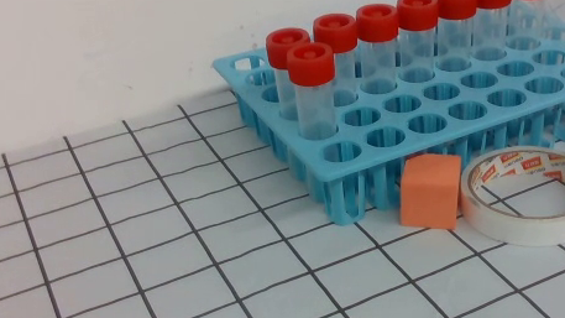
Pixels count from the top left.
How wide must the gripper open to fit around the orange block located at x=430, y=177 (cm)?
About 3.7cm.
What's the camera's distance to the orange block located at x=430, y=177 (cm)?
About 47.9cm.
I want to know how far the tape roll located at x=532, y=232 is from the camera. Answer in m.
About 0.472m.
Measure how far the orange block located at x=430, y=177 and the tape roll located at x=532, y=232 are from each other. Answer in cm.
About 7.2cm.
